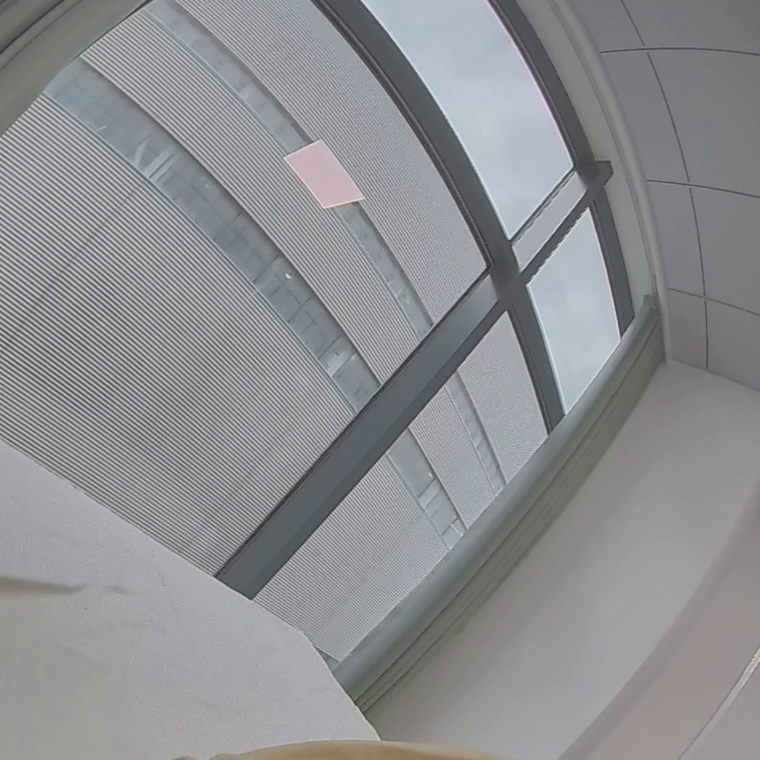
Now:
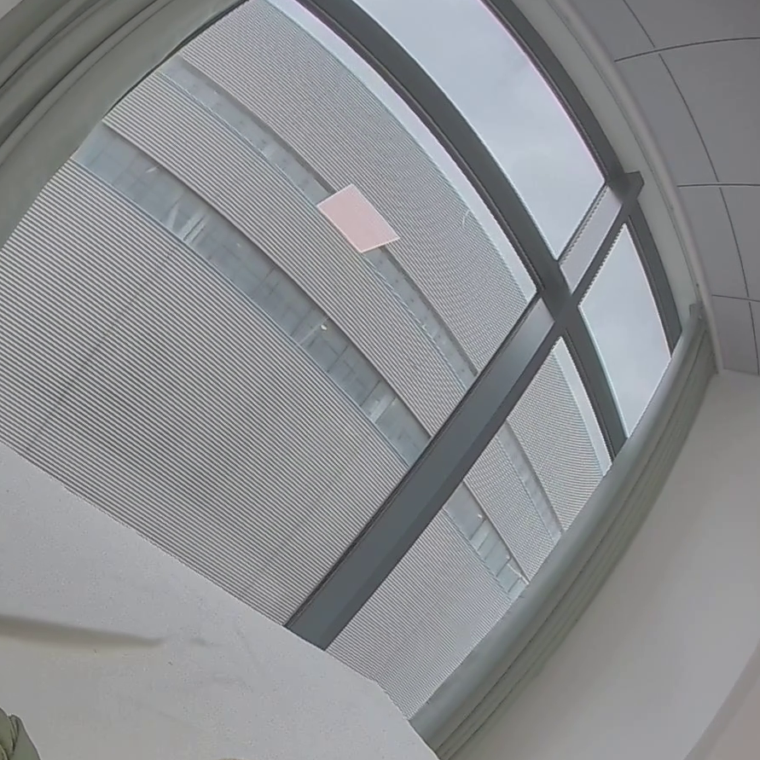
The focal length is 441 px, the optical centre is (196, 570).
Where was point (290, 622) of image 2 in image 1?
[222, 570]
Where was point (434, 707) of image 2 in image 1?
[360, 655]
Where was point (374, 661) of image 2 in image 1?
[306, 605]
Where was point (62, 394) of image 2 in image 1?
[11, 339]
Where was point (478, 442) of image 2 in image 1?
[420, 399]
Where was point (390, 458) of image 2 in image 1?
[341, 408]
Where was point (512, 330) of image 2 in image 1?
[461, 299]
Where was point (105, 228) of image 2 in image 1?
[60, 174]
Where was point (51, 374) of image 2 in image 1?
[0, 319]
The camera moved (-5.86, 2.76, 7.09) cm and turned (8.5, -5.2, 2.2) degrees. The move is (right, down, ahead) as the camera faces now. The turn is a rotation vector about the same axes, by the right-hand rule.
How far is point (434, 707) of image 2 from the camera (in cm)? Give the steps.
Match in image 1: (360, 655)
Lens distortion: too large to triangulate
Depth ≈ 160.3 cm
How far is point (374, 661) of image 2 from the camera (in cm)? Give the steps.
Match in image 1: (306, 605)
Lens distortion: too large to triangulate
Depth ≈ 155.8 cm
